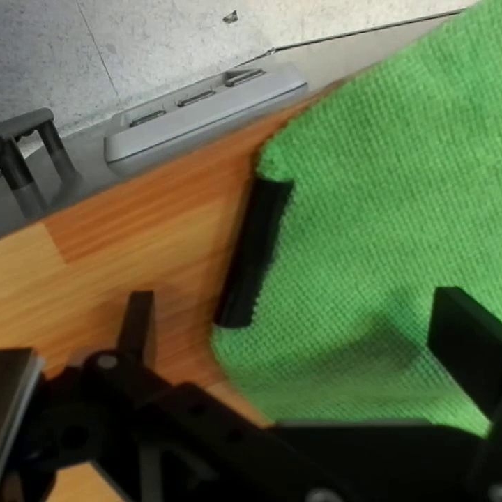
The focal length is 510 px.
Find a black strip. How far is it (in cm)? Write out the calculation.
Position in the image: (252, 259)
Edge pixels: (232, 328), (274, 181)
Size in pixels = √((274 - 232)² + (328 - 181)²) = 153 px
Actual size ≈ 5.2 cm
Distance from the camera = focal length · actual size / size in pixels = 510 · 5.2 / 153 = 17.3 cm
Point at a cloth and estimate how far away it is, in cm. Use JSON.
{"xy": [391, 210], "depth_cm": 16.3}
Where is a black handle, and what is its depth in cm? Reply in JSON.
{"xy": [13, 153], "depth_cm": 31.3}
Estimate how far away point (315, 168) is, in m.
0.160
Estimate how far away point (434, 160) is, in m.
0.155
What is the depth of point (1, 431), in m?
0.090
